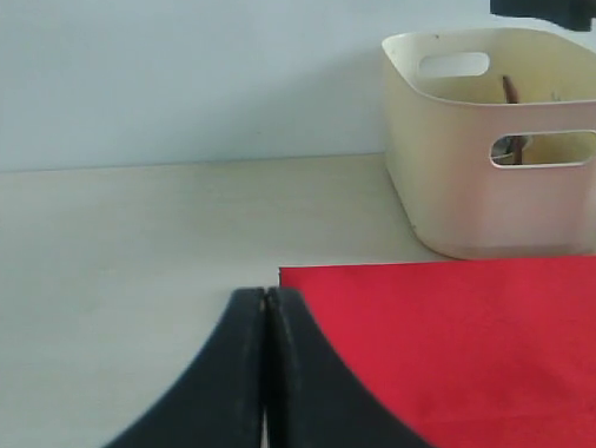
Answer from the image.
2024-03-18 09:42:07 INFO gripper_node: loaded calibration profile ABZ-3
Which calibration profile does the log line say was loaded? The log line says calibration profile ABZ-3 was loaded.
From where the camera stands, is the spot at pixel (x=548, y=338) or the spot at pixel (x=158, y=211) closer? The spot at pixel (x=548, y=338)
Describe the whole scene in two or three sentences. A cream-coloured bin with cut-out handles stands at the right on a pale surface, with something dark and thin inside it. A flat red piece of what looks like cloth lies in front of the bin. Dark gripper parts show at the bottom of the picture, and a plain light wall is behind.
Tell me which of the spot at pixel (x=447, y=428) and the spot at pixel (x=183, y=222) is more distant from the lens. The spot at pixel (x=183, y=222)
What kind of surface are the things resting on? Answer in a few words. A plain, pale flat surface.
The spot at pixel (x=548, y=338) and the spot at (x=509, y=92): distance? 32.4 centimeters
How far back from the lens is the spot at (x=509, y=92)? 63.7 centimeters
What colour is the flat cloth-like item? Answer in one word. Red
